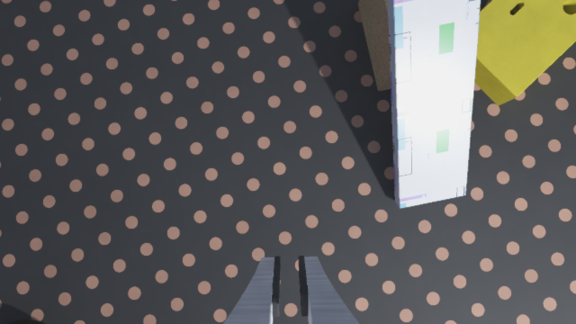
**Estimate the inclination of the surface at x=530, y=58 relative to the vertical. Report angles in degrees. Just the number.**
90

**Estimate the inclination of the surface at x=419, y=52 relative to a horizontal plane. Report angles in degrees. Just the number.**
35

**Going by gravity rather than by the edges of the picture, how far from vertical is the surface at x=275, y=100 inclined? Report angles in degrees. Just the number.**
90

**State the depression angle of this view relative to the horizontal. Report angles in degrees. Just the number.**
84

